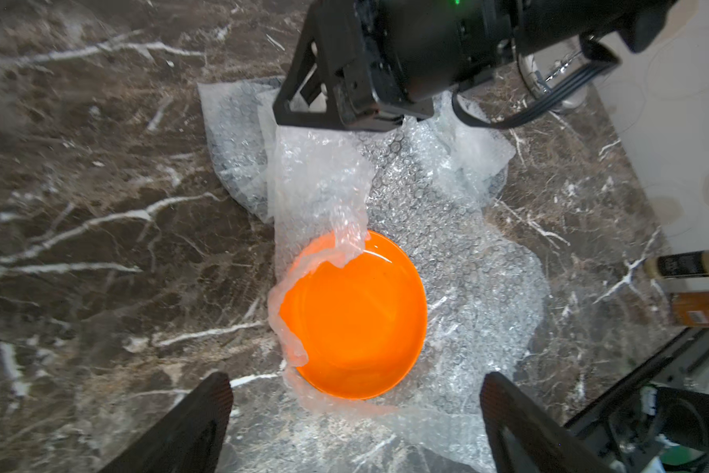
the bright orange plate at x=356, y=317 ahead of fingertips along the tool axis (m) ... 0.14
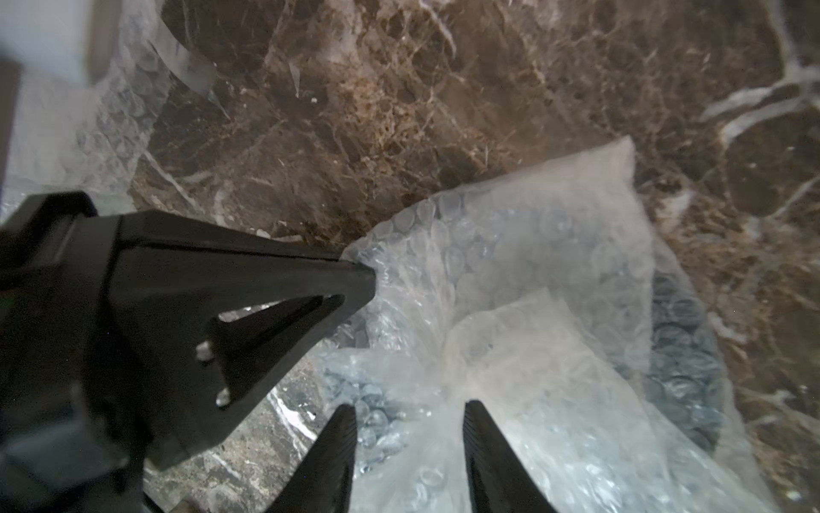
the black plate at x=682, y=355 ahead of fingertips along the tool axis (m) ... 0.02
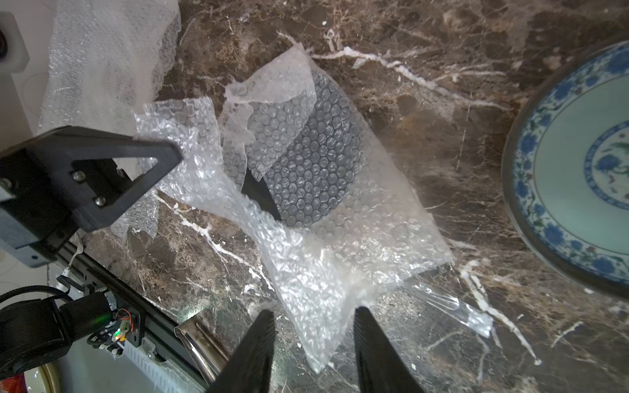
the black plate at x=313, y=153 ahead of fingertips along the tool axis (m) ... 0.13
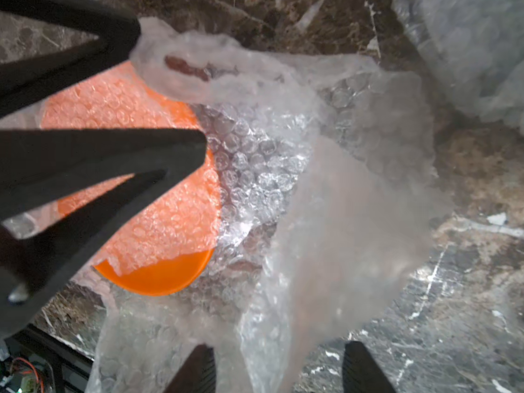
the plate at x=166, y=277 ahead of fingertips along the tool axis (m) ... 0.10
